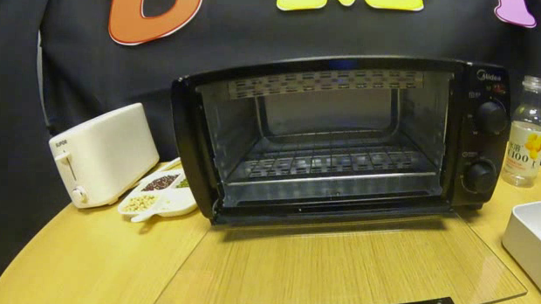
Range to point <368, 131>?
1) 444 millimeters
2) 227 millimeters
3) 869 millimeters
1) 444 millimeters
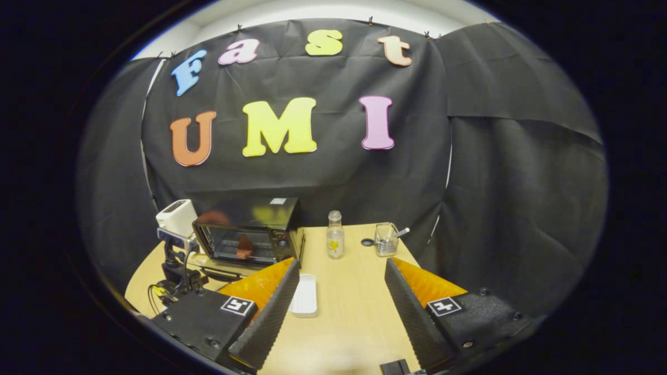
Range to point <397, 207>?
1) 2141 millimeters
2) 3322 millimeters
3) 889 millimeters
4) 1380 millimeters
3) 889 millimeters
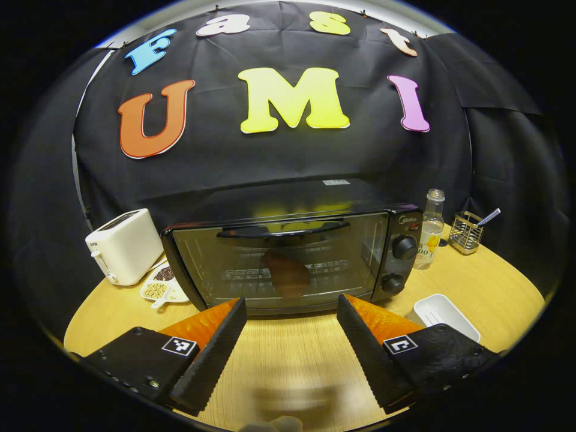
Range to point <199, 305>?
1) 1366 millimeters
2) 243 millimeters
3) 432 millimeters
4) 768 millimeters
2) 243 millimeters
